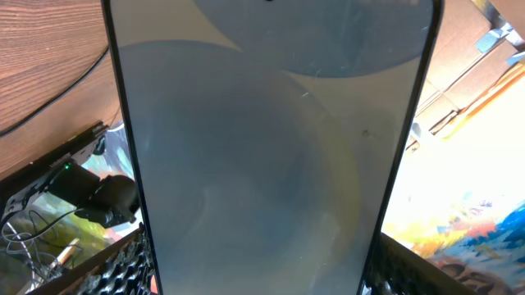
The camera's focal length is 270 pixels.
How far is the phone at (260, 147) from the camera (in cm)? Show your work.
Actual span ~ 7.8 cm
Opposite edges: (130, 147), (404, 147)
Span in pixels = 404 - 130 = 274 px
Distance from the camera = focal length * actual span / span in pixels = 270 * 7.8 / 274 = 7.7 cm
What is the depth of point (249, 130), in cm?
7.4
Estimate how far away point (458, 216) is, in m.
1.03
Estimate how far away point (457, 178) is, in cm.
95.0
